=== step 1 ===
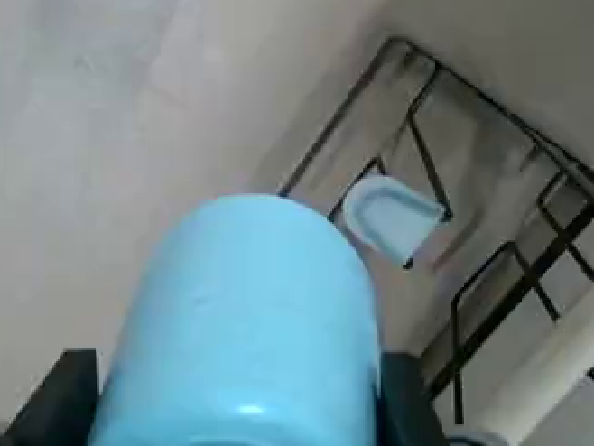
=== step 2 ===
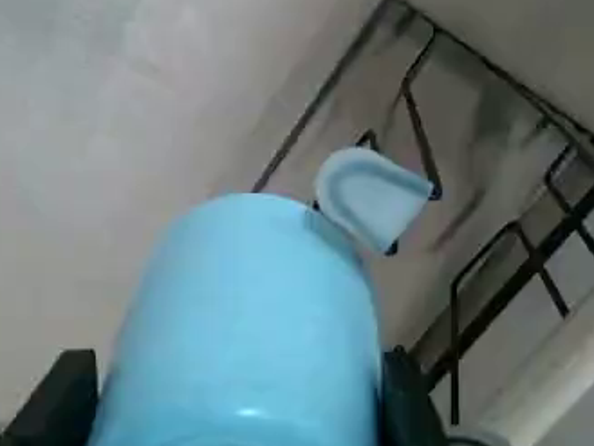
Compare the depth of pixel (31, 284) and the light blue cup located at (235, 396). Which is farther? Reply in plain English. Looks like pixel (31, 284).
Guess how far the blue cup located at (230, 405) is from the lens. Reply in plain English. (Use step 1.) It's 12.3 cm away.
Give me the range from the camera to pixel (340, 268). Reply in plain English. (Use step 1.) Roughly 16.9 cm.
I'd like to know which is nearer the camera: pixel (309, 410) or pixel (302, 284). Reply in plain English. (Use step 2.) Pixel (309, 410).
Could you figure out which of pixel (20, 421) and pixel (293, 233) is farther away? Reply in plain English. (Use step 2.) That would be pixel (293, 233).
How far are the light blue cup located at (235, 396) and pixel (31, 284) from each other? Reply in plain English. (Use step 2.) It comes to 26.4 cm.
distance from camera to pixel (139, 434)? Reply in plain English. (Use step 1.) Its depth is about 12.3 cm.
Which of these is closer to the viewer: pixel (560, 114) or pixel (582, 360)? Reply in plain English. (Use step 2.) Pixel (582, 360) is closer.
